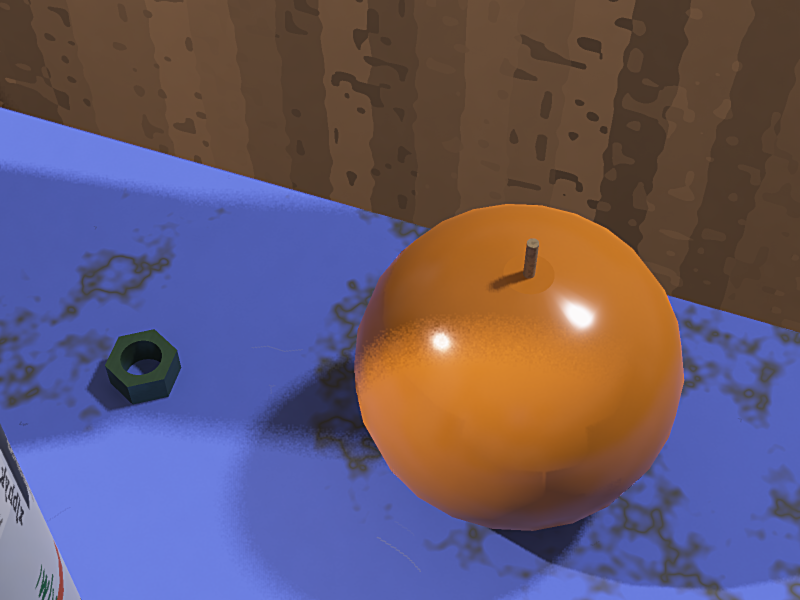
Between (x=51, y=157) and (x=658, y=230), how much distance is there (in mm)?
498

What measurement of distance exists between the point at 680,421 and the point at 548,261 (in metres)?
0.08

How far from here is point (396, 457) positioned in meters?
0.29

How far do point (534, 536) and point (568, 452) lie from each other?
2.02 inches

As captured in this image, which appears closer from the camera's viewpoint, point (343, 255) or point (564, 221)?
point (564, 221)

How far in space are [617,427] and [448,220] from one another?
6.2cm

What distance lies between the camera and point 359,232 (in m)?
0.37

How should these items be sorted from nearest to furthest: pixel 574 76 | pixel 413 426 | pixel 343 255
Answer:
pixel 413 426 → pixel 343 255 → pixel 574 76

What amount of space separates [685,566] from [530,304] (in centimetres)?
8.4

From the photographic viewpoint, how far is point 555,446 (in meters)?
0.27

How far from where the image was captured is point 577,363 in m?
0.27

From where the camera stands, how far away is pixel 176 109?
34.99 inches

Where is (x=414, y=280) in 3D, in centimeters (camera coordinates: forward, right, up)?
(28.4, 0.3, 0.4)

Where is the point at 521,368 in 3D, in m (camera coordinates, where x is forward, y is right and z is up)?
(0.268, 0.025, -0.014)

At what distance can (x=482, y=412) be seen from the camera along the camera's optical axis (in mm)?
269

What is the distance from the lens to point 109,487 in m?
0.32

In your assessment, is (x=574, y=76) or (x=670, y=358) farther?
(x=574, y=76)

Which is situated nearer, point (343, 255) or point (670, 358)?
point (670, 358)

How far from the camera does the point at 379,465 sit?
0.33 meters

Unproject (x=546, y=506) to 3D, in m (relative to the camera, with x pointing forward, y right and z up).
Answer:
(0.280, 0.031, -0.044)

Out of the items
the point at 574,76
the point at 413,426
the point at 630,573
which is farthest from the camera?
the point at 574,76

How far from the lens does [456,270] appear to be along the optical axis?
279 mm

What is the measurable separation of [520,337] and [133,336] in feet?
0.39
